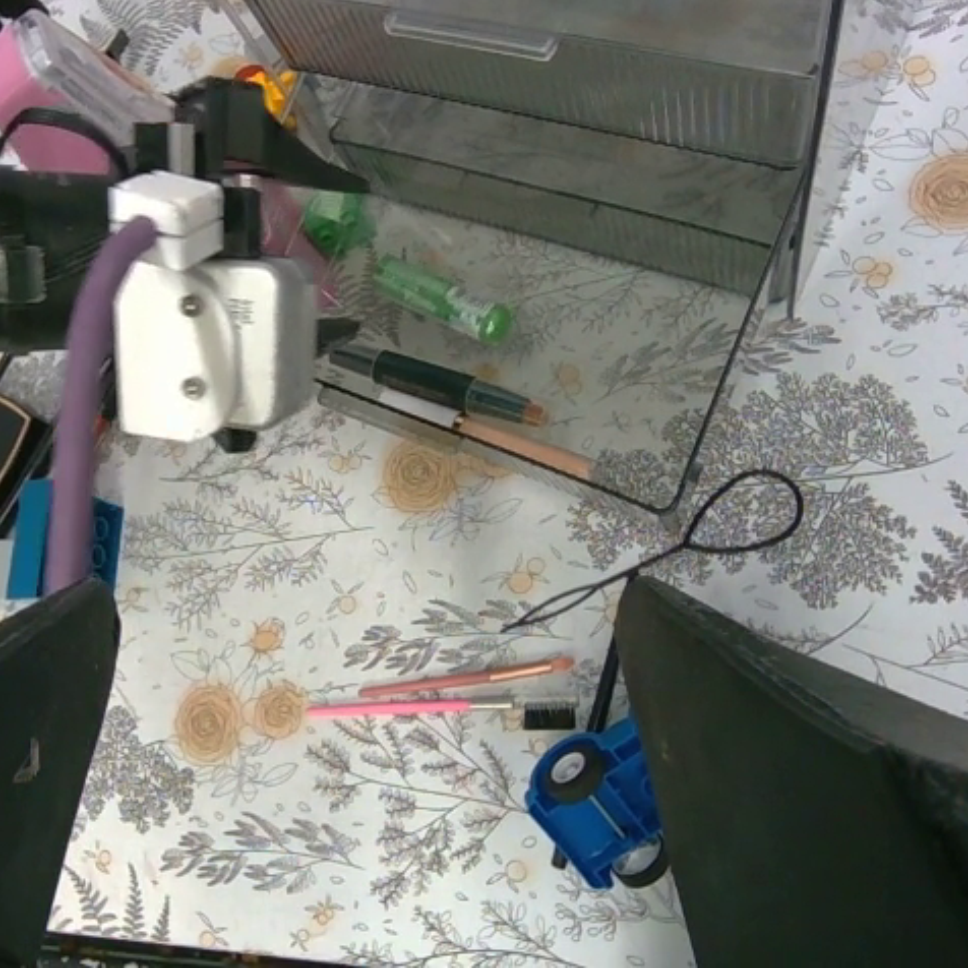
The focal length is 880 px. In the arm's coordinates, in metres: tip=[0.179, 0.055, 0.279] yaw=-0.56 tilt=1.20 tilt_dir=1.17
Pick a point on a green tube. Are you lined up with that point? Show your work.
Green tube: pixel (417, 287)
Where the gripper would land, going straight down: (595, 694)
Gap right in the picture ≈ -0.073 m
Gap up in the picture ≈ 0.209 m
Picture right, in the arm's axes = (cos(yaw), sin(yaw)) = (cos(-0.56), sin(-0.56)) = (0.847, -0.531)
Picture up, in the arm's axes = (-sin(yaw), cos(yaw)) = (0.531, 0.847)
Move = gap right · picture right + gap up · picture up = -0.073 · (0.847, -0.531) + 0.209 · (0.531, 0.847) = (0.049, 0.216) m
Target = tip + move = (0.179, 0.055) + (0.049, 0.216) = (0.228, 0.271) m
Length of the move = √(0.049² + 0.216²) = 0.221 m
Lined up (within 0.02 m)? 0.221 ≥ 0.02, so no
